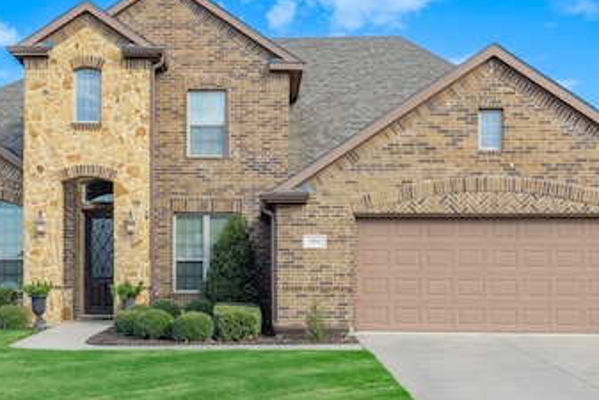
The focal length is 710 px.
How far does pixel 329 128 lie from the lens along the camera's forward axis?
69.1 feet

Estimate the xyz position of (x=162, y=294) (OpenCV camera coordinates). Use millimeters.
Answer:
(-3659, 2511, 18621)

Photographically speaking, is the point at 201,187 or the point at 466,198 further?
the point at 201,187

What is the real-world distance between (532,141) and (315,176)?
15.6ft

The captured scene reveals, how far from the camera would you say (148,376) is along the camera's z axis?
423 inches

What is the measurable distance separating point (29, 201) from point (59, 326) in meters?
3.30

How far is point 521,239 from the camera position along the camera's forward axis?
641 inches

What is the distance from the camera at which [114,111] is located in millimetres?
17986

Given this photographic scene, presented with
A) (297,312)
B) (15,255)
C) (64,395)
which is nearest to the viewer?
(64,395)

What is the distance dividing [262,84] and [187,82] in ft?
6.58

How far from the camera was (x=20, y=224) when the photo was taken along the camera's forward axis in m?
18.7

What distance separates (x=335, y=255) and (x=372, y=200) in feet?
4.79

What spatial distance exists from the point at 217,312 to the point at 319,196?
342 cm

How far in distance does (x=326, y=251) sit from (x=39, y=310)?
7406 mm

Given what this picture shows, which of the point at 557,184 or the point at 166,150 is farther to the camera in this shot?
the point at 166,150

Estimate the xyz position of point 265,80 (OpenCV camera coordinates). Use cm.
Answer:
(-94, -317, 1938)

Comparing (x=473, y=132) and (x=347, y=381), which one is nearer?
(x=347, y=381)

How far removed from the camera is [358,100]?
73.0 feet

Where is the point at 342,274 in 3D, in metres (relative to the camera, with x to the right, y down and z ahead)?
(0.92, 1.65, 15.71)

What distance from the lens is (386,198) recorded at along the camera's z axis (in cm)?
1591

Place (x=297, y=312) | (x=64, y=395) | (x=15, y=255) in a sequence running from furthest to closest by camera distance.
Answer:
(x=15, y=255), (x=297, y=312), (x=64, y=395)

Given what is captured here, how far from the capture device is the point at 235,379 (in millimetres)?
10488

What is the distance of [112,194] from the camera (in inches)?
742
